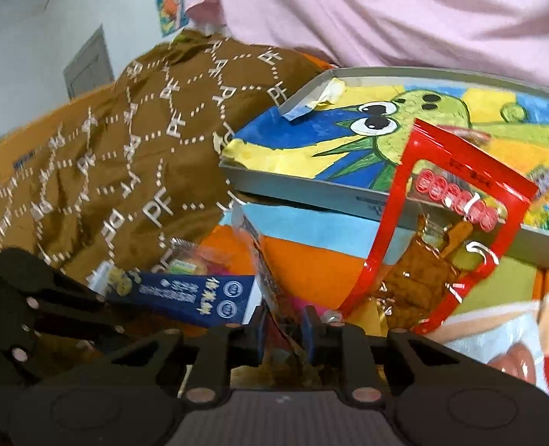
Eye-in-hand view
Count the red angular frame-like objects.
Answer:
One
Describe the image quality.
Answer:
Heavily distorted by swirling, dreamlike patterns
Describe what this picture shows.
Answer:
Black gripper parts reach in along the bottom towards a jumble of brightly coloured items, with a blue and yellow tray, a red angular frame and brown patterned material behind, all overlaid with swirling patterns.
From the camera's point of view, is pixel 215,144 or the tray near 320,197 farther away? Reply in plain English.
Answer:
Pixel 215,144 is farther.
